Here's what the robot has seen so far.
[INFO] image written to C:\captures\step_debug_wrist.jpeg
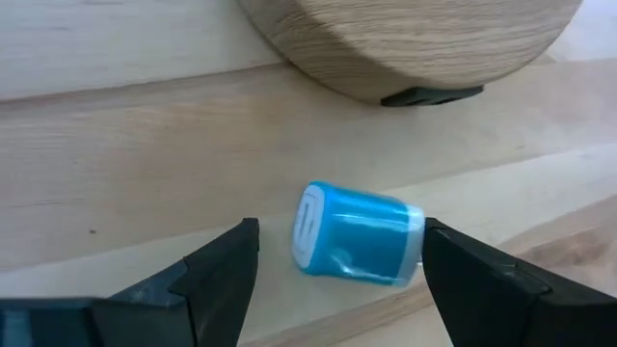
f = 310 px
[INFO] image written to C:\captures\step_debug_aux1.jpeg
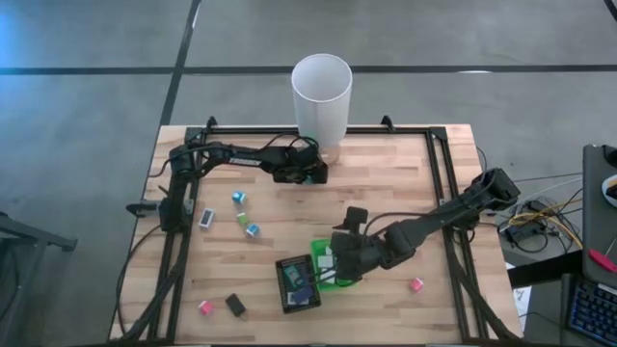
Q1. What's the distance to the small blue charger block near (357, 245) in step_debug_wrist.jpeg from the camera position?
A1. approximately 8.8 cm

